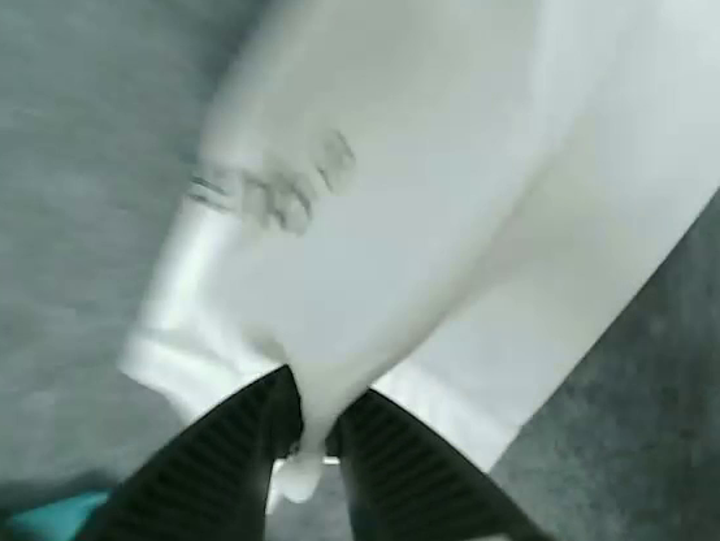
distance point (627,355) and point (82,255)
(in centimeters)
18.0
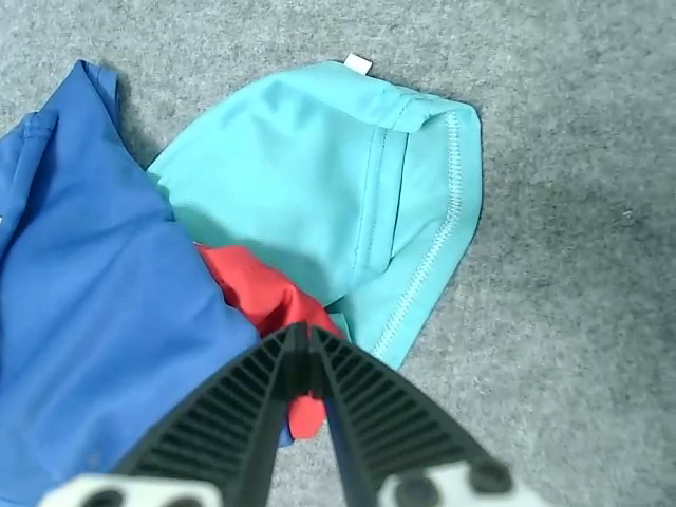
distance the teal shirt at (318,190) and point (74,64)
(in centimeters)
14.9
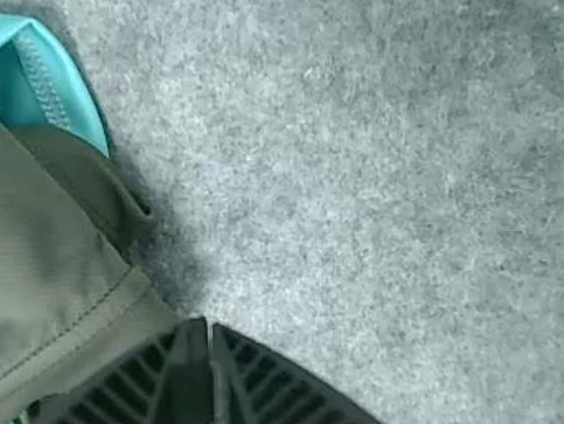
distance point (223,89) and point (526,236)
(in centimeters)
9.8
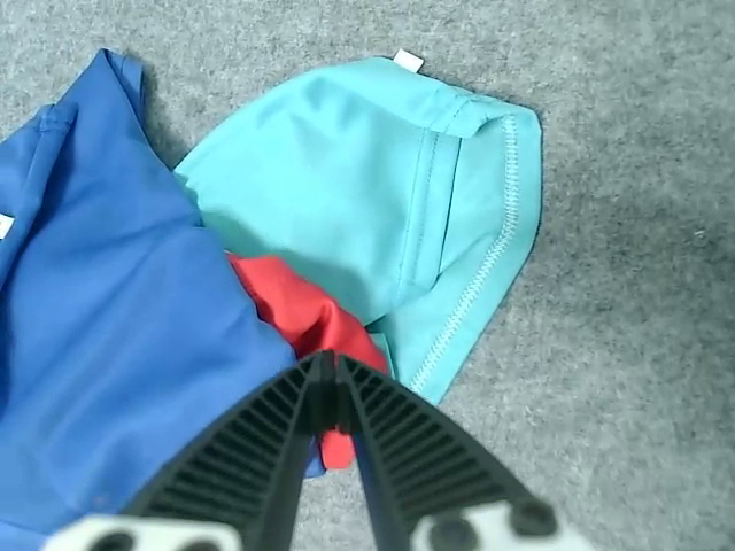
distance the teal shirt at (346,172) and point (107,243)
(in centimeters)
10.2
